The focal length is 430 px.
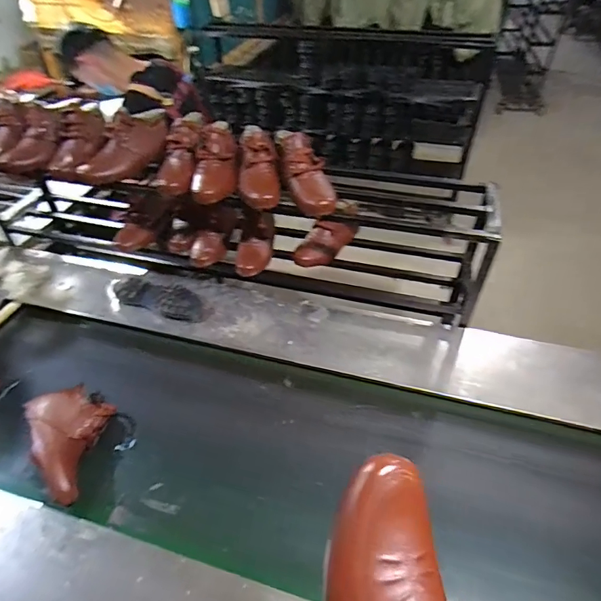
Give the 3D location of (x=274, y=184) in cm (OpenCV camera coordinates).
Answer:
(-6.3, -28.2, 104.6)

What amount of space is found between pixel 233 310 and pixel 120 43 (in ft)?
4.15

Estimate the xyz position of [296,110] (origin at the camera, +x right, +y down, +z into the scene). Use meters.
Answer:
(-0.026, -1.137, 2.570)

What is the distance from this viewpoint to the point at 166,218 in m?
1.31

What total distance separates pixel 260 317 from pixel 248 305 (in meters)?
0.06

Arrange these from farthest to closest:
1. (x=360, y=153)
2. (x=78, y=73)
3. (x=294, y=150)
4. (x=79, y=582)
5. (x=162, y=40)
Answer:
(x=360, y=153) > (x=162, y=40) > (x=78, y=73) > (x=294, y=150) > (x=79, y=582)

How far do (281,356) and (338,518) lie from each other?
76.0 cm

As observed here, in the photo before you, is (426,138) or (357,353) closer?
(357,353)

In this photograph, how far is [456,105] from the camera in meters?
2.39

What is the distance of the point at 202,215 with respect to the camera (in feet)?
4.23

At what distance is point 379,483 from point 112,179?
3.695ft

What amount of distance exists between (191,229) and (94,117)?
0.41m

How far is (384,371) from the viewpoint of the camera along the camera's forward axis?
3.629 feet

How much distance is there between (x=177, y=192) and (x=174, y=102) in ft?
2.01

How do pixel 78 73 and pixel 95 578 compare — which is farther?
pixel 78 73

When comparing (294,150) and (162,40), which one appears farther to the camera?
(162,40)

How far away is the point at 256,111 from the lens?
2547 mm

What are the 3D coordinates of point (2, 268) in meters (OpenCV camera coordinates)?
(-0.972, -0.104, 1.402)

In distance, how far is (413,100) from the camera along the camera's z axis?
251.5 cm

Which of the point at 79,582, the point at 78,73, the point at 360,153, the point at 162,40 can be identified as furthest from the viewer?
the point at 360,153

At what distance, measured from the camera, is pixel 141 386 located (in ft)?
3.46

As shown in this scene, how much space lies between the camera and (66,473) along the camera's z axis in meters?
0.88

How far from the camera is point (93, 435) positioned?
3.151 ft
